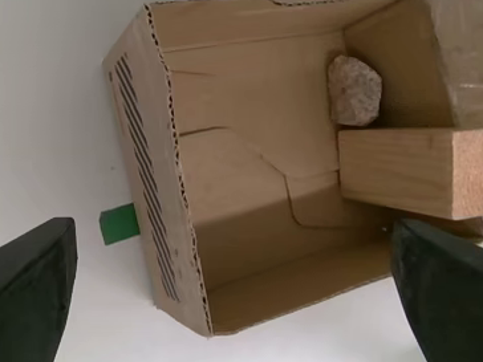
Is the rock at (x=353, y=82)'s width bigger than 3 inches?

No

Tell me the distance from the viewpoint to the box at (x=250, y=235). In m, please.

0.432 metres.

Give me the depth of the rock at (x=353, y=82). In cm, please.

It's roughly 44.8 centimetres from the lens.

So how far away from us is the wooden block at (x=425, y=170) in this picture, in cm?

Depth: 37.0 centimetres.

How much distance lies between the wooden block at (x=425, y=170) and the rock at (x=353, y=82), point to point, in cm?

Around 11.0 centimetres.

